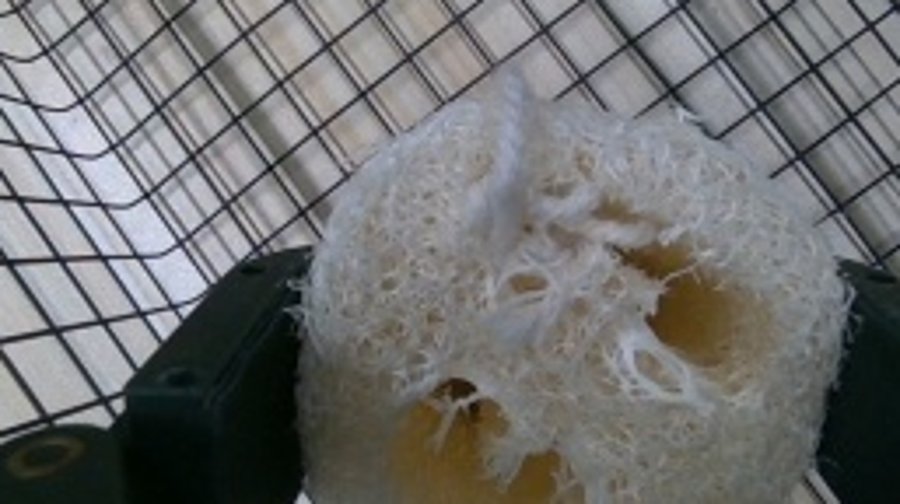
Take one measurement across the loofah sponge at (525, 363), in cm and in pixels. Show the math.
Actual size ≈ 5.0 cm
Edges: (303, 320), (818, 420)
Size in the image = √((818 - 303)² + (420 - 320)²) = 525 px
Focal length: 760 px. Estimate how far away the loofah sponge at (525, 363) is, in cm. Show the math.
Depth = focal length · actual size / size in the image = 760 · 5.0 / 525 = 7.2 cm
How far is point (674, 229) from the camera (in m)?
0.066
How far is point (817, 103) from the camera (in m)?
0.156
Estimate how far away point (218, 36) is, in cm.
16.7
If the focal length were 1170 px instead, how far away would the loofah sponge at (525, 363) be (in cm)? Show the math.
Depth = focal length · actual size / size in the image = 1170 · 5.0 / 525 = 11.1 cm
